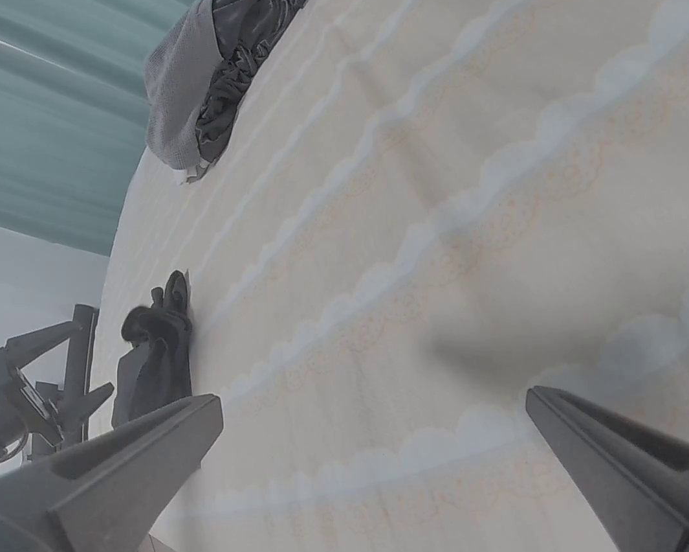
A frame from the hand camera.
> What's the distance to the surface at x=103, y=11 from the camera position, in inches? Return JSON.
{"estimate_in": 40.5}
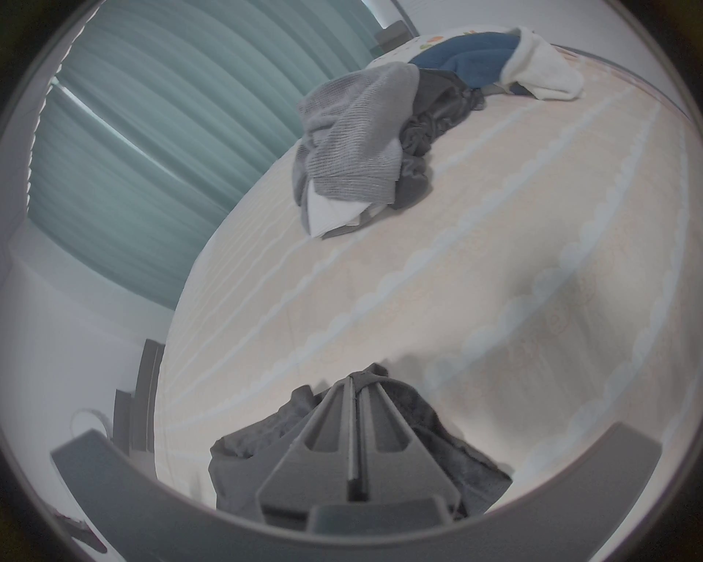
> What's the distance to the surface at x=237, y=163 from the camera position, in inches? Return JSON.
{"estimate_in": 42.3}
